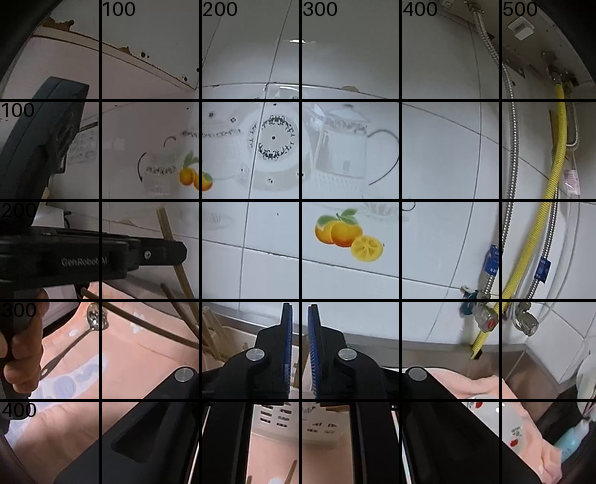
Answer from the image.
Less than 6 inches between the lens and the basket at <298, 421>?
No.
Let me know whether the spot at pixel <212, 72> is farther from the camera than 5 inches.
Yes.
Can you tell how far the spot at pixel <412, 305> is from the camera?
About 12.7 inches.
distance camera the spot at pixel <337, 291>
About 13.1 inches.
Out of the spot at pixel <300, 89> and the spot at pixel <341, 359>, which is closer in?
The spot at pixel <341, 359>.
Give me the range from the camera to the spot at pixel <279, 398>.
About 2.5 inches.
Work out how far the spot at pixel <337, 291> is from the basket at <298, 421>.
About 7.5 inches.
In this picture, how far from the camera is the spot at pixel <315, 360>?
About 3.0 inches.
